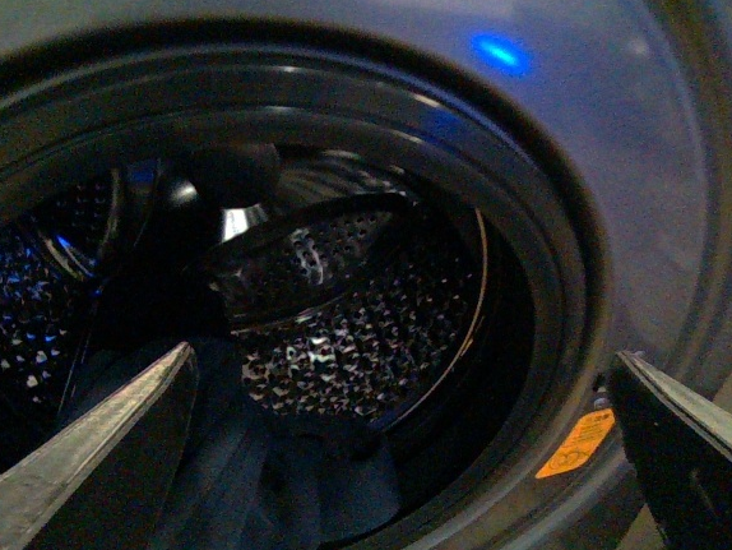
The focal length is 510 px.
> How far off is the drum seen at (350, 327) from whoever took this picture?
About 25.9 inches.
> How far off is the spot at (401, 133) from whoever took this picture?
About 7.5 inches.
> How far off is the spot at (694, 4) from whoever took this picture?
About 7.3 inches.
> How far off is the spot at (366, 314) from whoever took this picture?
About 25.9 inches.
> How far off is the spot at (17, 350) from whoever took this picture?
About 18.9 inches.
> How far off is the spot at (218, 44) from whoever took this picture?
About 6.4 inches.
